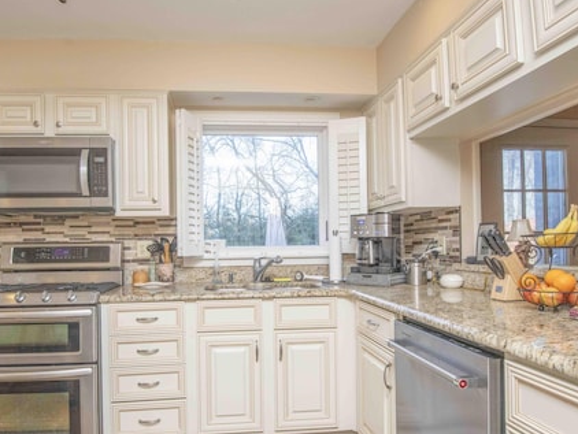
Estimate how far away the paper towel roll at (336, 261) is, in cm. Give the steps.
Edge pixels: (334, 234), (336, 283)
True size ≈ 32.8 cm
Size in pixels = √((336 − 334)² + (283 − 234)²) = 49 px
Focal length ≈ 390 px
Distance = focal length × true size / size in pixels = 390 × 32.8 / 49 = 261.1 cm
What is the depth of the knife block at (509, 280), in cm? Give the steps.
Edge pixels: (510, 253), (510, 302)
True size ≈ 20.2 cm
Size in pixels = 302 − 253 = 49 px
Distance = focal length × true size / size in pixels = 390 × 20.2 / 49 = 160.8 cm
